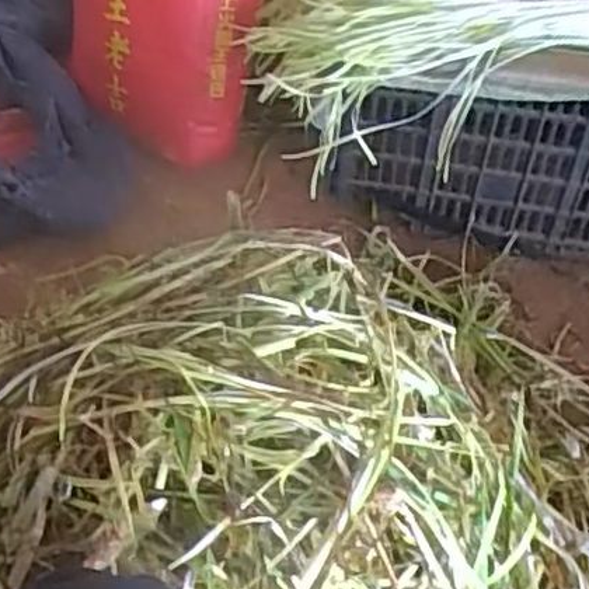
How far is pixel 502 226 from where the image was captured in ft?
4.126

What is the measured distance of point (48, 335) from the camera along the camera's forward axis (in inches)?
28.74

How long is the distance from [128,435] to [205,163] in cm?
79.8

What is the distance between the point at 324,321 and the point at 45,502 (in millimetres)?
262

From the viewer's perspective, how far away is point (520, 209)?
1.235 m

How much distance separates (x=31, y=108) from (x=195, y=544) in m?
0.973

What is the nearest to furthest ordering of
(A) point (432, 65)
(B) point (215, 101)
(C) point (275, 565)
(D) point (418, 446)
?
1. (C) point (275, 565)
2. (D) point (418, 446)
3. (A) point (432, 65)
4. (B) point (215, 101)

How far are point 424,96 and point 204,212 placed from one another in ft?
1.195

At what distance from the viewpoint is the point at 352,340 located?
0.727 metres

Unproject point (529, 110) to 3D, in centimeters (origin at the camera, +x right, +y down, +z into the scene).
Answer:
(30.9, -24.3, 112.7)

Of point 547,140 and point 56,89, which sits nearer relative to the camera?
point 547,140

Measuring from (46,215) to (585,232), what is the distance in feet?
2.513

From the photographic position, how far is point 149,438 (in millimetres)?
629

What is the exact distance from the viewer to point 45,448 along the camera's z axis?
25.56 inches

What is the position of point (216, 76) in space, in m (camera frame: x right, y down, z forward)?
(-0.117, -0.327, 1.280)

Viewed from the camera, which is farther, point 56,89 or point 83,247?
point 56,89

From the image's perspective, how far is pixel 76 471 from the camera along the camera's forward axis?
631mm

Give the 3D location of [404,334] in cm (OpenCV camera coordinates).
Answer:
(10.8, 3.9, 84.2)

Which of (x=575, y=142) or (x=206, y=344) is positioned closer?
(x=206, y=344)

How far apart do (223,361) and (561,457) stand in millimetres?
515

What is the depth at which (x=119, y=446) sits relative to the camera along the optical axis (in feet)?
2.061

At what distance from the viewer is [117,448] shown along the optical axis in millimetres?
628

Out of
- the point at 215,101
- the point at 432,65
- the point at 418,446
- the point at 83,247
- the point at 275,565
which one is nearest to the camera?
the point at 275,565
